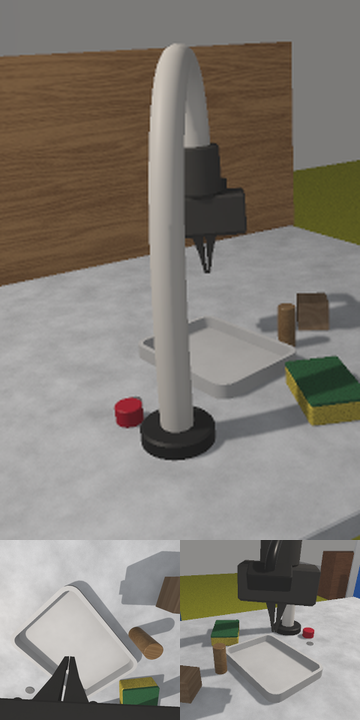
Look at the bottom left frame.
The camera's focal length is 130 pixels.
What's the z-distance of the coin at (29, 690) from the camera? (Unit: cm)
28.9

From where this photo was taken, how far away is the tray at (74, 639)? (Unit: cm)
24.6

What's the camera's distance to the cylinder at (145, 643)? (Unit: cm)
19.5

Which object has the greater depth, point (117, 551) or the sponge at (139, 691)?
sponge at (139, 691)

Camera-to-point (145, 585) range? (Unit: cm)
22.1

